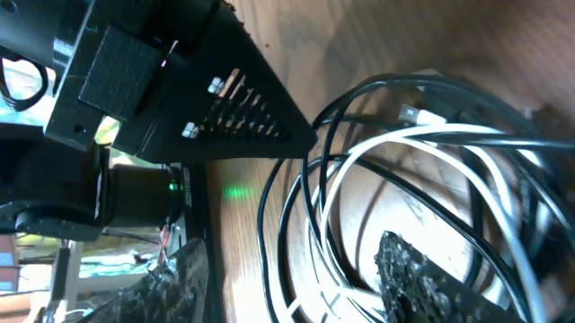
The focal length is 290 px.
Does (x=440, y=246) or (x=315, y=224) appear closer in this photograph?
(x=440, y=246)

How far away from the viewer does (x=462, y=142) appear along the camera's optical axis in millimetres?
111

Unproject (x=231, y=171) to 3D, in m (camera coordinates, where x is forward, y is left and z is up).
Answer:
(0.282, 0.052, -0.011)

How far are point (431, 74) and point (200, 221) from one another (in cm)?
24.0

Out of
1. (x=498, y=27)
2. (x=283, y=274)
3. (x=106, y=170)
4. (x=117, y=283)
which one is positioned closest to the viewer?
(x=498, y=27)

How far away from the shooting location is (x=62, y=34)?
94 mm

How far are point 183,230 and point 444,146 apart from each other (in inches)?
9.35

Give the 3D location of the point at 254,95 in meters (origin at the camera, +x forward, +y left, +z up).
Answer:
(0.126, 0.013, 0.028)

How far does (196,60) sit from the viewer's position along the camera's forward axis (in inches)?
4.07

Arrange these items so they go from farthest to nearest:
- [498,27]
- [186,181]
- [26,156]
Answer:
1. [186,181]
2. [26,156]
3. [498,27]

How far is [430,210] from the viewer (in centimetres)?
13.2

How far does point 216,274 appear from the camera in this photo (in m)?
0.276

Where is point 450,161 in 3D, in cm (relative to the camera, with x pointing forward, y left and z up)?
(12.2, -7.0, 0.0)

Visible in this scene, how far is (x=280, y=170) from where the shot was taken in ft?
0.724

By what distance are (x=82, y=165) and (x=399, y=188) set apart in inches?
9.99

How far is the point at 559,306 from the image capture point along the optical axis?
9.6 centimetres

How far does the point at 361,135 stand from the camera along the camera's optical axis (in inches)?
6.62

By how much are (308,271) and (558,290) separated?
120 millimetres

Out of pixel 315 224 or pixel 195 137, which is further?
pixel 315 224

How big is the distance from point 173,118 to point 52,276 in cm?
136.9

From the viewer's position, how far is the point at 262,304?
8.50 inches

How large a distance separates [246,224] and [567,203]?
0.201 metres

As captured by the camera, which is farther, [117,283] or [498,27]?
[117,283]
